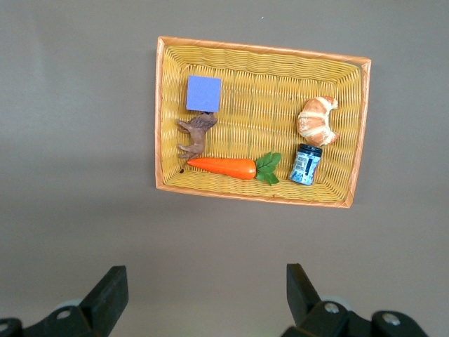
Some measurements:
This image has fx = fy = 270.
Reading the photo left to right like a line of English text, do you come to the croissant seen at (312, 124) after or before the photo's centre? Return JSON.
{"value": "after"}
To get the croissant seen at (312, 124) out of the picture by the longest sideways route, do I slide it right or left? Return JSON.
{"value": "left"}
